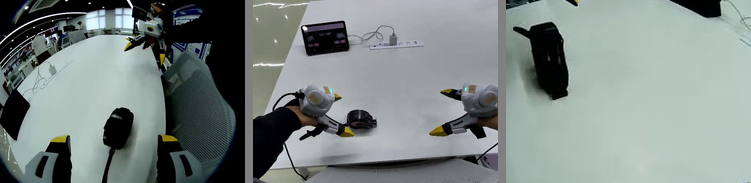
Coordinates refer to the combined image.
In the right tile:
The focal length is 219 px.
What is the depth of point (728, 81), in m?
0.343
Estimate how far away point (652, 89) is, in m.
0.327
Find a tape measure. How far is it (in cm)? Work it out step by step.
Position in the image: (548, 56)
Opposite edges: (534, 25), (566, 95)
Apparent size = sqrt((566 - 534)^2 + (95 - 25)^2) = 77 px
Physical size: about 11.3 cm
Depth = focal length * physical size / apparent size = 219 * 11.3 / 77 = 32.1 cm
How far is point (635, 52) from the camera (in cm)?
40.1
